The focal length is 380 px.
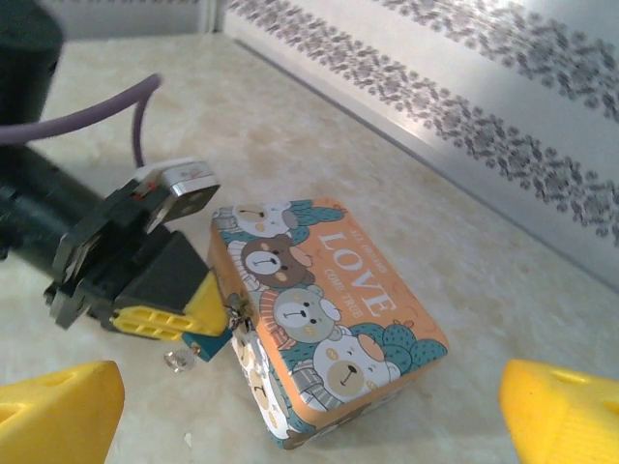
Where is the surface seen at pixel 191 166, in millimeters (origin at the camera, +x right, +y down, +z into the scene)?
(-87, -52, 282)

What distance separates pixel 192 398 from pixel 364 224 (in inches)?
11.01

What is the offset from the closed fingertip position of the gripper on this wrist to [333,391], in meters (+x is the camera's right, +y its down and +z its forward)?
(0.013, 0.058, 0.134)

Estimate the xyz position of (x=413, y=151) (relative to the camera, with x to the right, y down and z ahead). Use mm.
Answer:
(181, -148, 662)

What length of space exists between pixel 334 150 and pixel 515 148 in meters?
0.269

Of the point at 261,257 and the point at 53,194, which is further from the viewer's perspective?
the point at 261,257

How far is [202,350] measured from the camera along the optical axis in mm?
241

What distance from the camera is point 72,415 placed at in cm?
7.5

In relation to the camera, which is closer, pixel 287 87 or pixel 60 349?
pixel 60 349

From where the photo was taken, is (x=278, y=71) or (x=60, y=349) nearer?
(x=60, y=349)

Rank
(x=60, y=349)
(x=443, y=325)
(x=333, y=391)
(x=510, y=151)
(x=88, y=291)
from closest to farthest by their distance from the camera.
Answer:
(x=88, y=291) < (x=333, y=391) < (x=60, y=349) < (x=443, y=325) < (x=510, y=151)

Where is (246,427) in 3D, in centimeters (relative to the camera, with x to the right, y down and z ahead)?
(-4.5, 13.7, 27.0)

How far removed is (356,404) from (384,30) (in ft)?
1.942

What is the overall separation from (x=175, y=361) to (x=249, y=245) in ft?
0.346

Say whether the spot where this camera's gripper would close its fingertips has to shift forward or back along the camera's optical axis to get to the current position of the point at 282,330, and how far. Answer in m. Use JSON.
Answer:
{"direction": "forward", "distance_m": 0.152}

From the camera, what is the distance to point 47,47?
0.558 ft

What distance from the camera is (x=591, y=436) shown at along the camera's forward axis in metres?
0.066

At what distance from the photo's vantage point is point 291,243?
1.002ft

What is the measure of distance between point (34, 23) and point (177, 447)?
254 mm

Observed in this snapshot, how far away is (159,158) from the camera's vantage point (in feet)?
1.502

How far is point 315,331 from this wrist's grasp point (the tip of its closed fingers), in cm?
16.1

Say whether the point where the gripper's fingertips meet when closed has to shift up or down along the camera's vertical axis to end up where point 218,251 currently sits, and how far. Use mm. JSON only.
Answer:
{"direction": "up", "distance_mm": 23}

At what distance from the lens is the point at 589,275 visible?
51.7cm

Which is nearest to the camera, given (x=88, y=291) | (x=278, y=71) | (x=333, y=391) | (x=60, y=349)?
(x=88, y=291)

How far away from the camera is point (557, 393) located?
7.4 cm

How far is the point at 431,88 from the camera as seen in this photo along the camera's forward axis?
606 mm

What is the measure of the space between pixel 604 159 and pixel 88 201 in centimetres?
59.3
